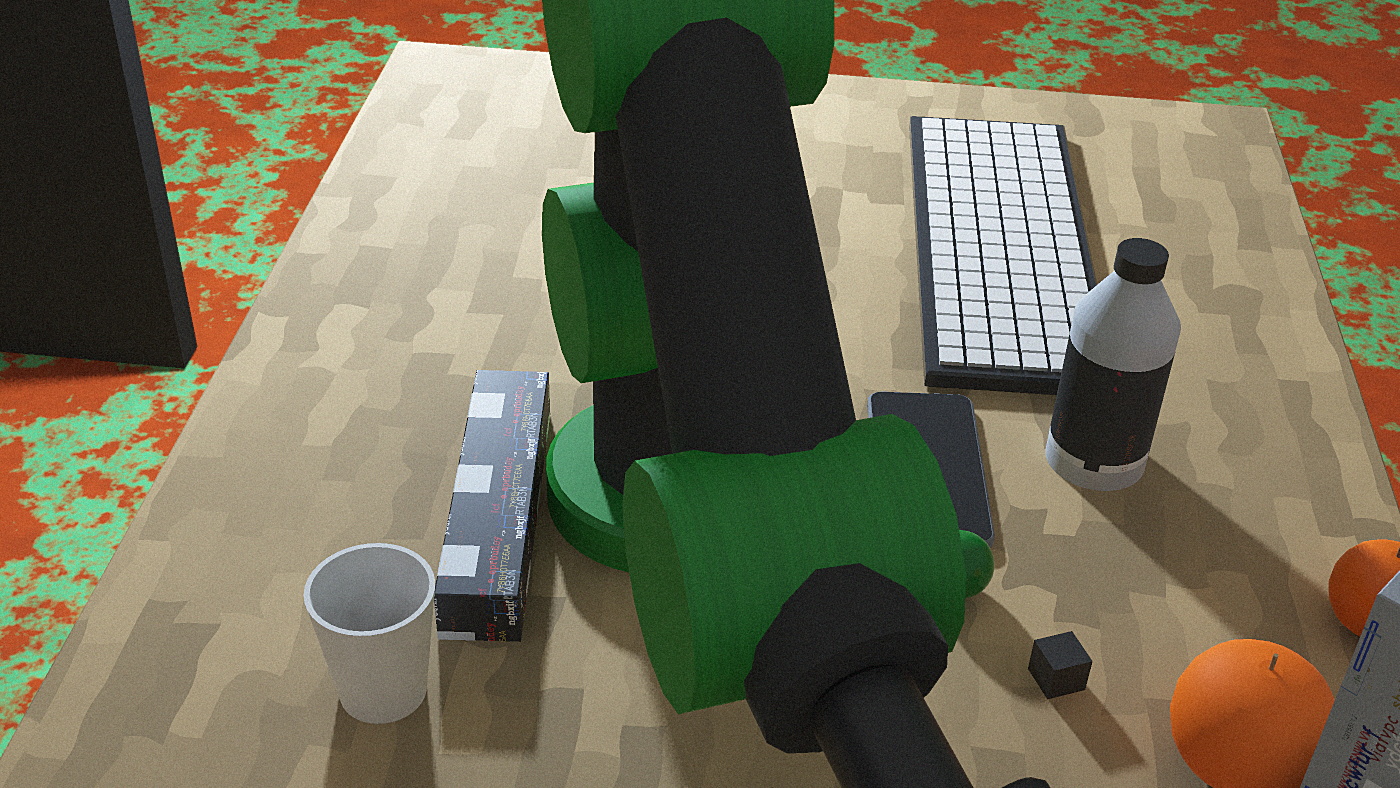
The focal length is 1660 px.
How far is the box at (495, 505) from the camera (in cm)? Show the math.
Physical span ≈ 5.2 cm
Endpoints: (451, 500), (537, 511)
Span in pixels = sqrt((537 - 451)^2 + (511 - 500)^2) = 87 px
Distance from the camera = focal length * physical span / span in pixels = 1660 * 5.2 / 87 = 99.2 cm
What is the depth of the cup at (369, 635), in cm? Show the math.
Physical span ≈ 9.5 cm
Endpoints: (369, 543), (369, 722)
Span in pixels = 722 - 543 = 179 px
Distance from the camera = focal length * physical span / span in pixels = 1660 * 9.5 / 179 = 88.1 cm
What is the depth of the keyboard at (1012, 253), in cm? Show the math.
Physical span ≈ 13.3 cm
Endpoints: (917, 259), (1089, 249)
Span in pixels = sqrt((1089 - 917)^2 + (259 - 249)^2) = 172 px
Distance from the camera = focal length * physical span / span in pixels = 1660 * 13.3 / 172 = 128.4 cm
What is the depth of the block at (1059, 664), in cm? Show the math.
Physical span ≈ 3.4 cm
Endpoints: (1030, 672), (1089, 657)
Span in pixels = sqrt((1089 - 1030)^2 + (672 - 657)^2) = 61 px
Distance from the camera = focal length * physical span / span in pixels = 1660 * 3.4 / 61 = 92.5 cm
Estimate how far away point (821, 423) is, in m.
0.70
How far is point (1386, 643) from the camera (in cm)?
71.5
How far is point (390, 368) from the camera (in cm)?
113.3
